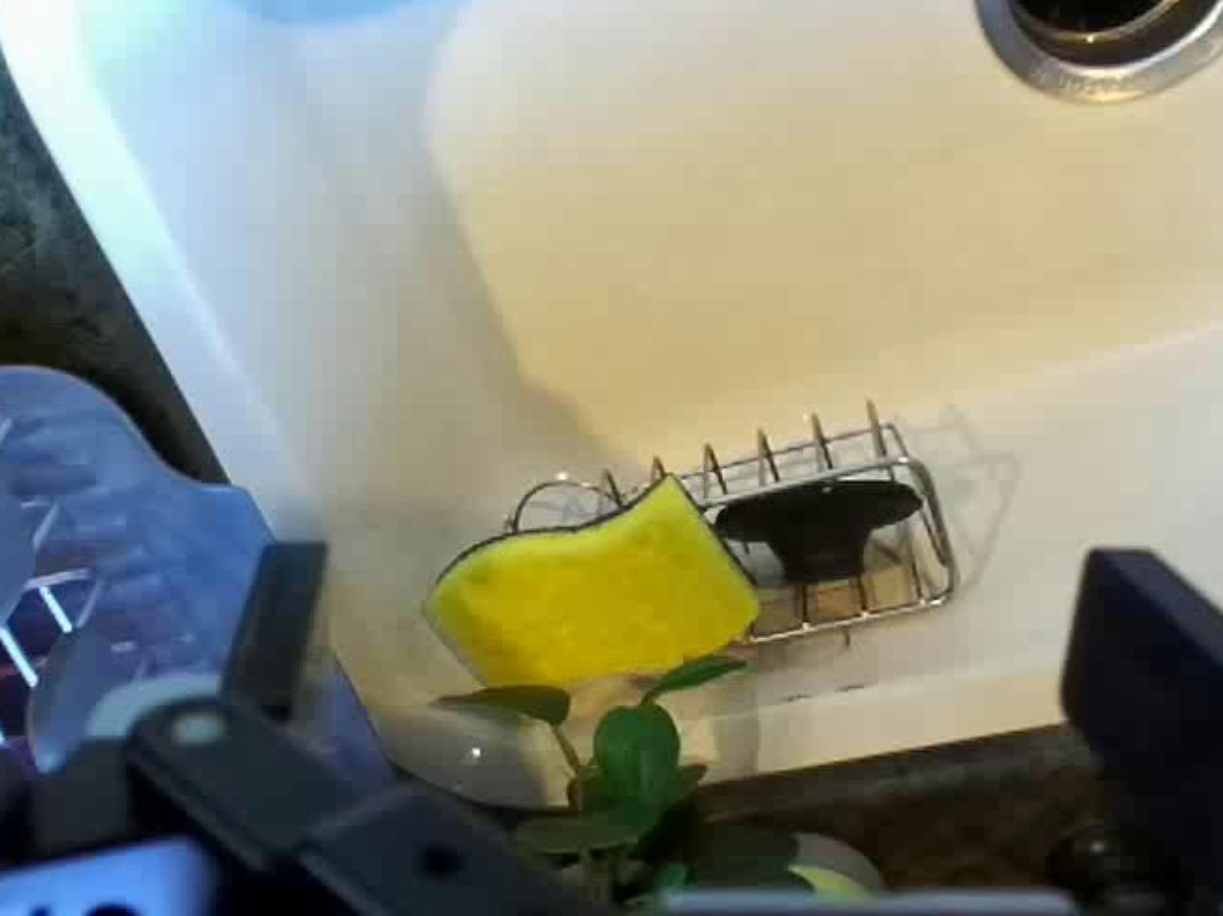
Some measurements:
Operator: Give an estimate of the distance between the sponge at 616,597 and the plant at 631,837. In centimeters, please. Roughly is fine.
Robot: 9 centimeters
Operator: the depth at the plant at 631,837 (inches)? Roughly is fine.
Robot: 19 inches
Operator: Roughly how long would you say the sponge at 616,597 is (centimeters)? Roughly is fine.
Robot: 11 centimeters
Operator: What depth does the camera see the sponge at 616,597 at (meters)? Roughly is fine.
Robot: 0.51 meters
